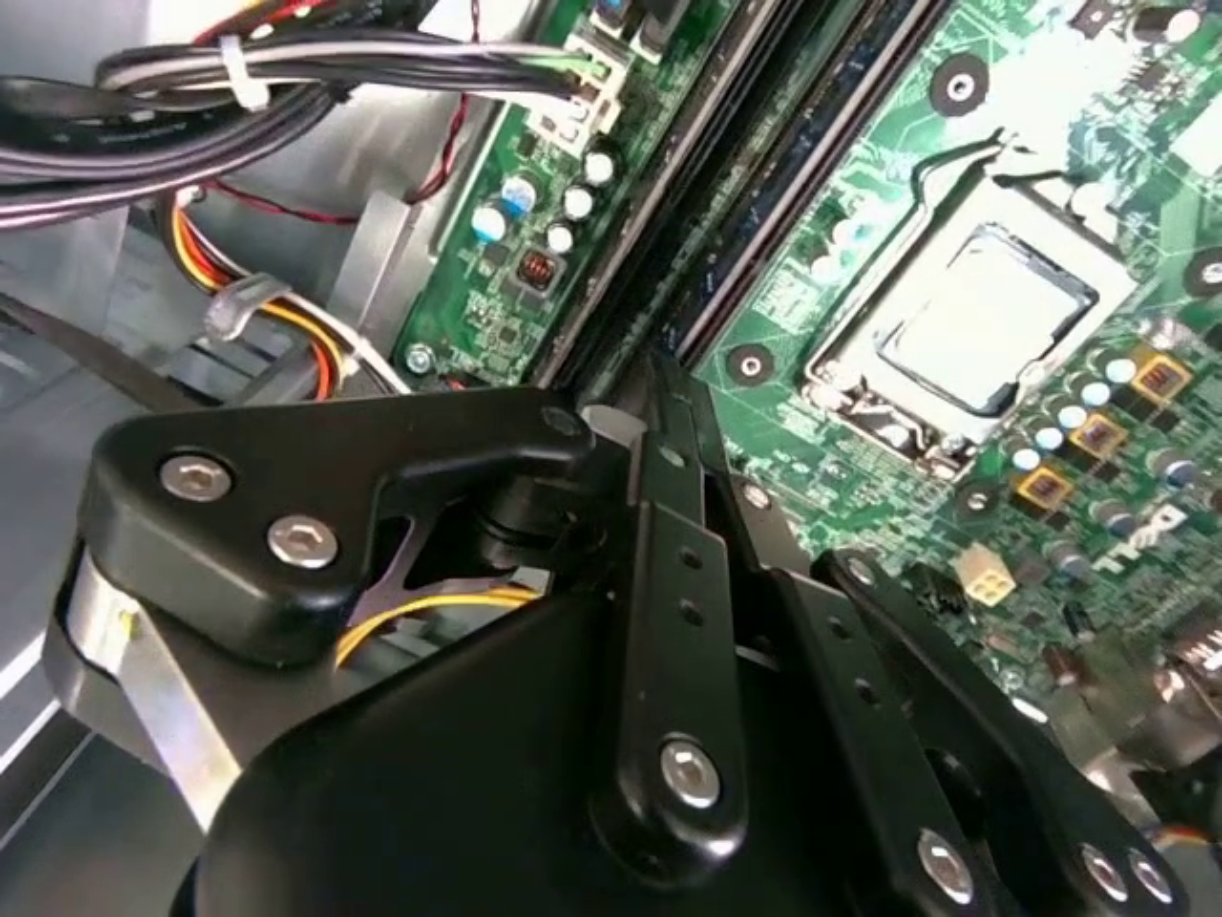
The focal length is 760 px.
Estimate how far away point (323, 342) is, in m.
0.177
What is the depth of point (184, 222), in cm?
15.7
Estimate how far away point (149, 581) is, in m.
0.071
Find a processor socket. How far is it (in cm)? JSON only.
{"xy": [995, 281], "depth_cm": 17.1}
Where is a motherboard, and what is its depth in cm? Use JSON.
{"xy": [965, 367], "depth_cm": 18.2}
